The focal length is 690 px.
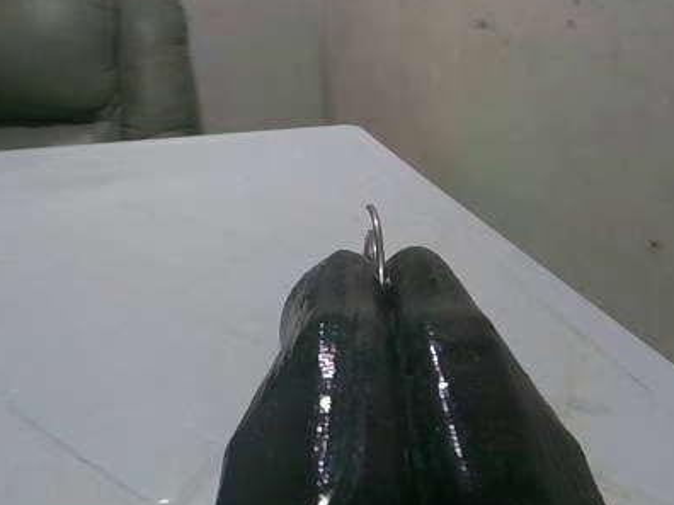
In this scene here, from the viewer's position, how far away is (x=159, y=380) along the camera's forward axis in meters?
0.324

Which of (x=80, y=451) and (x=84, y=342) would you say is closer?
(x=80, y=451)

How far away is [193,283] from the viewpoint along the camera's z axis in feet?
1.413

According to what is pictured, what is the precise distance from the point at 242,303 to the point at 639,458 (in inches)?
8.60

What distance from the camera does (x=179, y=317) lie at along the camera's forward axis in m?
0.384

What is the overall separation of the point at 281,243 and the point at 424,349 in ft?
1.402

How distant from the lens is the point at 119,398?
309mm

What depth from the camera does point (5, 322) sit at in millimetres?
382

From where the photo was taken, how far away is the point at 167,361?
340 mm

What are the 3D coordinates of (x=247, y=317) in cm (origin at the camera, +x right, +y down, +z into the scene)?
(-5.0, 3.5, 38.6)

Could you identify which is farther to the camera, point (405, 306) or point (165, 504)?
point (165, 504)

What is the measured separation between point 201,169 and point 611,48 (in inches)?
17.52

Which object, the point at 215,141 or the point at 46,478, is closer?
the point at 46,478

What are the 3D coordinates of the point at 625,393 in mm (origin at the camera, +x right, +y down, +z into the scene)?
(129, 63, 318)

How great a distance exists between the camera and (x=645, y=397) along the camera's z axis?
0.315 metres

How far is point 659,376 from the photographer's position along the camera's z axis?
1.079 ft

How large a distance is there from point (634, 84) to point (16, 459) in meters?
0.601
